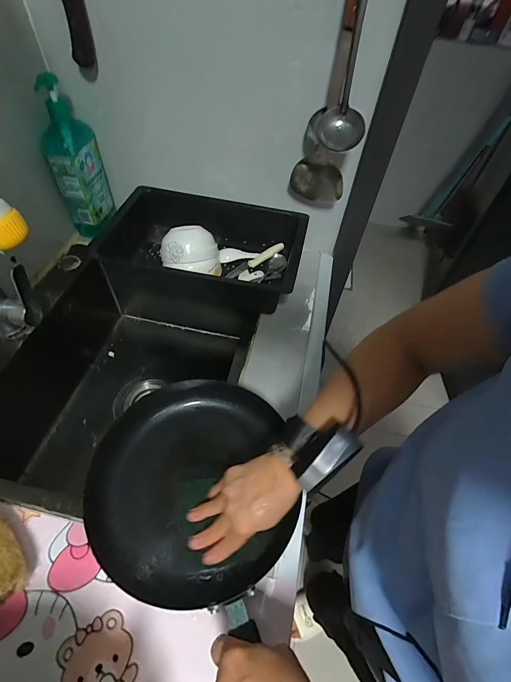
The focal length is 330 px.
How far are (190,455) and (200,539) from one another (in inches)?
3.91

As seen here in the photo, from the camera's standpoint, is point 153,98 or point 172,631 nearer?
point 172,631

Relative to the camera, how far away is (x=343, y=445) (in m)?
0.31

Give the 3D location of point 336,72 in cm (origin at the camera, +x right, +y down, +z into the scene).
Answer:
(12.4, -41.2, 51.1)

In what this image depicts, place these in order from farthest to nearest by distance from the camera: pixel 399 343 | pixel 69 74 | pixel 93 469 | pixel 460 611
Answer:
pixel 69 74, pixel 93 469, pixel 399 343, pixel 460 611

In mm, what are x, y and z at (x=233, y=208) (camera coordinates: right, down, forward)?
(-46, -274, 690)

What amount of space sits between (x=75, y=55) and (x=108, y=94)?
0.13m

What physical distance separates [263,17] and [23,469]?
0.85 m

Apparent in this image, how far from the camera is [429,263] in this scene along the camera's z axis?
179.6 cm

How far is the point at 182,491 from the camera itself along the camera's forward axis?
0.42 metres

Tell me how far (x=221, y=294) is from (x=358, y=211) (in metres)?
0.29

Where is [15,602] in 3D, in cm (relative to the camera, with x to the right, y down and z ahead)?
(-25.5, 27.7, 35.4)

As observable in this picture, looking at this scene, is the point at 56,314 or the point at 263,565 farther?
the point at 56,314

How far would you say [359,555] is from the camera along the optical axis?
295 mm

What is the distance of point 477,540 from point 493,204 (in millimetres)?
1714

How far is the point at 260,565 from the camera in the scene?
13.74 inches

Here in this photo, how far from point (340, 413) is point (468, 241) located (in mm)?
1729

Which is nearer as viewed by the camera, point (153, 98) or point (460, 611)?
point (460, 611)

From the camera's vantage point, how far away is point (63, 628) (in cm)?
34.6

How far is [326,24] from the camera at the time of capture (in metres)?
0.44

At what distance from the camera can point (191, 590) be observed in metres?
0.36

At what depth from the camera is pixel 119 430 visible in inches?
16.95

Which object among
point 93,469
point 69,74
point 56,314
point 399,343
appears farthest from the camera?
point 56,314
